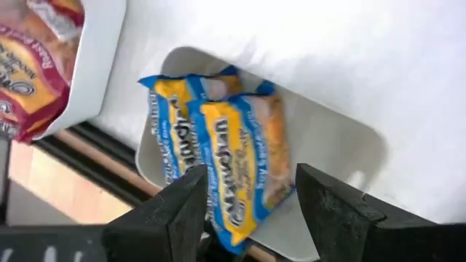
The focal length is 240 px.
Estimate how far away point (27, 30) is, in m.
0.256
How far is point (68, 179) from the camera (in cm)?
36.5
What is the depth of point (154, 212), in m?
0.062
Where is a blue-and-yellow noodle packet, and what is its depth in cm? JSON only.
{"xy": [238, 122], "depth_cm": 19.9}
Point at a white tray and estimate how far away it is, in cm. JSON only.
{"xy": [104, 11], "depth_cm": 24.5}
